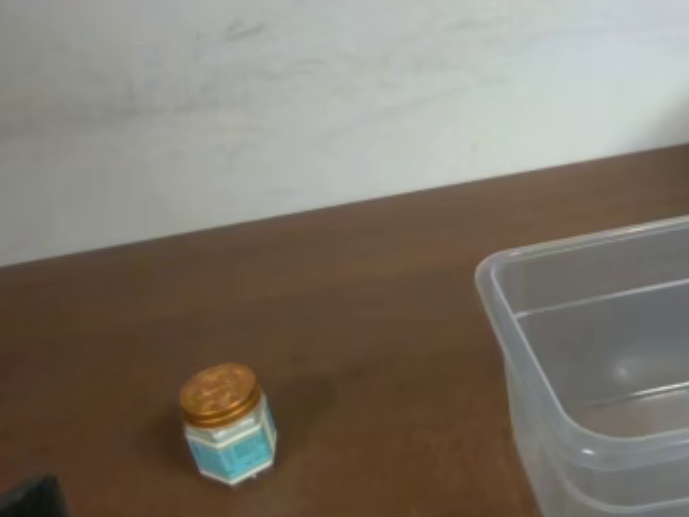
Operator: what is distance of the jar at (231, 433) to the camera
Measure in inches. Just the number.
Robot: 12.4
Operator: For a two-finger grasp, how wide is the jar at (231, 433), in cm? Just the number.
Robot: 4.1
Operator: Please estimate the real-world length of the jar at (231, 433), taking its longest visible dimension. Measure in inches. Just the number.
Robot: 2.3
